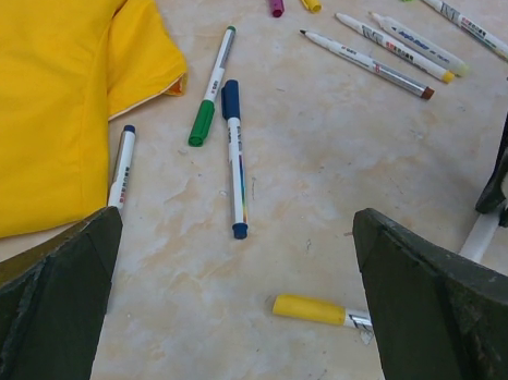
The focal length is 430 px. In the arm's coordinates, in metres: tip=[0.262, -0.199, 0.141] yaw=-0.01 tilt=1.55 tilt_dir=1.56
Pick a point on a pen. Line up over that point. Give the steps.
Pen: at (204, 118)
Spot straight below the gripper: (229, 333)
Offset right in the image ≈ -0.023 m
Offset up in the image ≈ 0.157 m
Image right, in the arm's axes = (cos(yaw), sin(yaw)) = (cos(-0.01), sin(-0.01)) = (1.000, -0.010)
Image up, in the arm's axes = (-sin(yaw), cos(yaw)) = (0.010, 1.000)
Move = offset right · image right + offset up · image up = -0.023 · (1.000, -0.010) + 0.157 · (0.010, 1.000) = (-0.021, 0.157) m
Goal = tip + move = (0.262, -0.199) + (-0.021, 0.157) = (0.241, -0.042) m
Length of the move = √((-0.021)² + 0.157²) = 0.158 m
Lined up before the move (within 0.02 m)? 0.158 ≥ 0.02, so no
